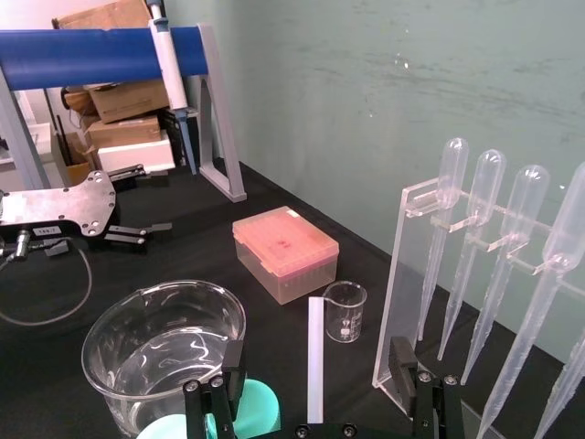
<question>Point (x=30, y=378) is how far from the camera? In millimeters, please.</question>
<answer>327 mm</answer>
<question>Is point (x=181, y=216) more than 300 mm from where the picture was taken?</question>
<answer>Yes</answer>
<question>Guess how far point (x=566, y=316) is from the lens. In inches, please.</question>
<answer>22.2 in</answer>
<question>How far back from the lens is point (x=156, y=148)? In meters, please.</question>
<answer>1.612 m</answer>
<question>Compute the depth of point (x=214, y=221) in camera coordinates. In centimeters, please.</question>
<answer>56.9 cm</answer>
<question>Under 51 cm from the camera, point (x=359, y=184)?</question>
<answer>No</answer>
